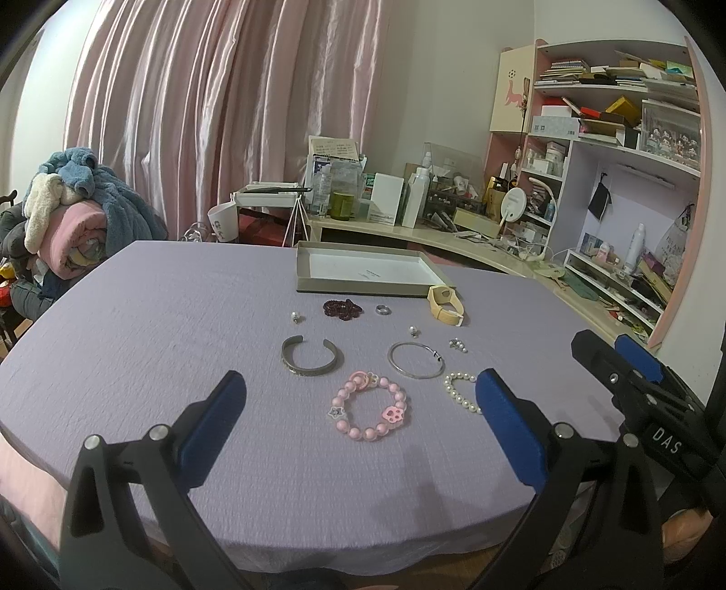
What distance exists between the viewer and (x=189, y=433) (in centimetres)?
6.3

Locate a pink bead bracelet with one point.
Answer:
(369, 411)

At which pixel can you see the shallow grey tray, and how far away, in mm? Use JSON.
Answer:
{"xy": [318, 287], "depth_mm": 457}

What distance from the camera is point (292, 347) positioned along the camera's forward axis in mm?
333

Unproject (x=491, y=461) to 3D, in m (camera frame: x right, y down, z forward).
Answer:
(0.129, 0.163, 0.219)

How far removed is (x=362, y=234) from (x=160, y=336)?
845mm

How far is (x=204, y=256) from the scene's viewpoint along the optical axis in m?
0.524

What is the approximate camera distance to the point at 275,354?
1.036 feet

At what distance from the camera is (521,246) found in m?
1.086

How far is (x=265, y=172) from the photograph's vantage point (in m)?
1.077

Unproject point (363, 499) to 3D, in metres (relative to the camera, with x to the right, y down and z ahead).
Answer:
(0.001, 0.161, 0.180)

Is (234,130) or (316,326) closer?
(316,326)

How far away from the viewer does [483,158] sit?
128.9cm

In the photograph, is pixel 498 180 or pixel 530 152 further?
pixel 498 180

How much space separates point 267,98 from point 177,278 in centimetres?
92.1

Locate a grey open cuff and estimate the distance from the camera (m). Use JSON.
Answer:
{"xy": [310, 359], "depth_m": 0.320}

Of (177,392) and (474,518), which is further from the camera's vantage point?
(177,392)

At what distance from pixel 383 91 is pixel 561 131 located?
828 mm

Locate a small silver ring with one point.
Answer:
(382, 310)

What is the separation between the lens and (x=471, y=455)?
0.744ft

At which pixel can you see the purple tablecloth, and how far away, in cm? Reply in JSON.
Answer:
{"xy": [136, 345], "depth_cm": 26.7}

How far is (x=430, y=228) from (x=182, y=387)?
1108 mm

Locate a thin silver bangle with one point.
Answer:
(416, 360)
